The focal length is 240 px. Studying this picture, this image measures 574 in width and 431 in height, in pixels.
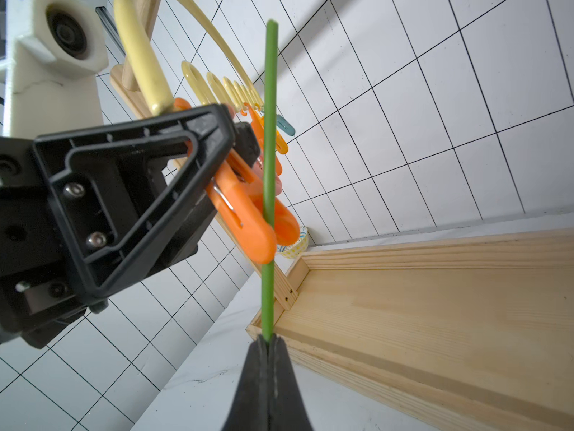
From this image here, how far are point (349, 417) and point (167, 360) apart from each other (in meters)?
0.578

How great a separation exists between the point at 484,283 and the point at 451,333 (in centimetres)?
8.9

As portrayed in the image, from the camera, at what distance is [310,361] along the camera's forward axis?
392 mm

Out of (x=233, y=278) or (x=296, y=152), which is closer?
(x=296, y=152)

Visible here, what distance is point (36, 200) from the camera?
85mm

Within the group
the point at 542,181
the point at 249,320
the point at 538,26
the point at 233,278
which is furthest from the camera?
the point at 233,278

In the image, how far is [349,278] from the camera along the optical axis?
542 millimetres

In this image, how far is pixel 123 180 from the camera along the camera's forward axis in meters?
0.100

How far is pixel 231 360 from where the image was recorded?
55.1 cm

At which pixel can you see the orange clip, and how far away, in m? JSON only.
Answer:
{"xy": [253, 223], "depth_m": 0.086}

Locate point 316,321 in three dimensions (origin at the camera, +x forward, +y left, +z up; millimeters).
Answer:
(493, -56, -199)

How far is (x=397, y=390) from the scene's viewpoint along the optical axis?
0.281 metres

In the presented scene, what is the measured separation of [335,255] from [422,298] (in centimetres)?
19.6

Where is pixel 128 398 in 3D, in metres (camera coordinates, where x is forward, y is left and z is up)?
(0.601, 0.421, -0.450)

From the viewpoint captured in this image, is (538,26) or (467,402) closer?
(467,402)

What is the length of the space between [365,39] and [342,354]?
50.7 centimetres

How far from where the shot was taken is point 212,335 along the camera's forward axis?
0.688m

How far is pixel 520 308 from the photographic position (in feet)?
1.048
